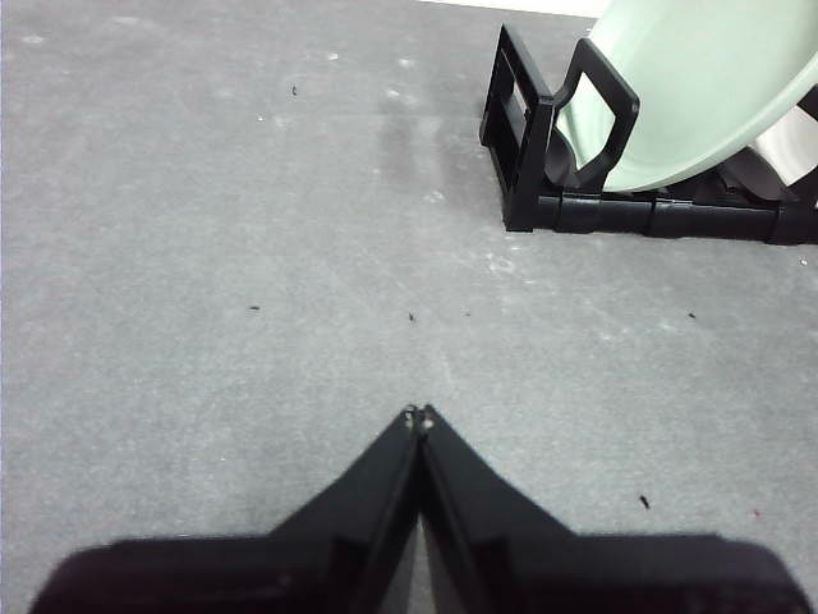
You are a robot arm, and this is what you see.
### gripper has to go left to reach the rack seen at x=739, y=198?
Nope

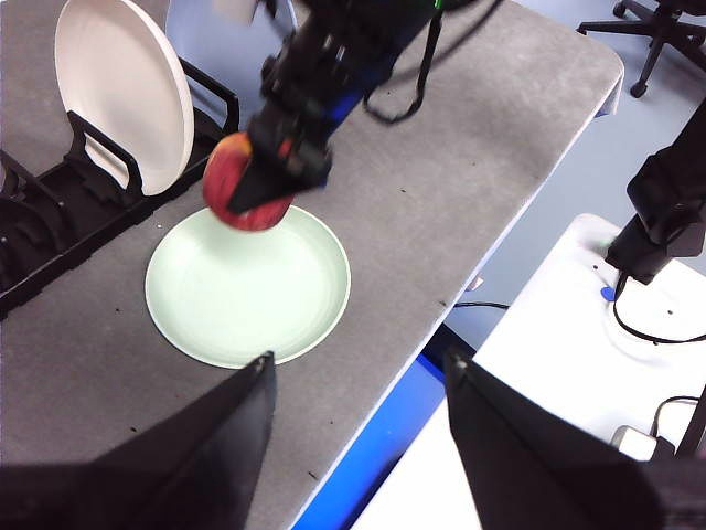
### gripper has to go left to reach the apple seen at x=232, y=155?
Yep

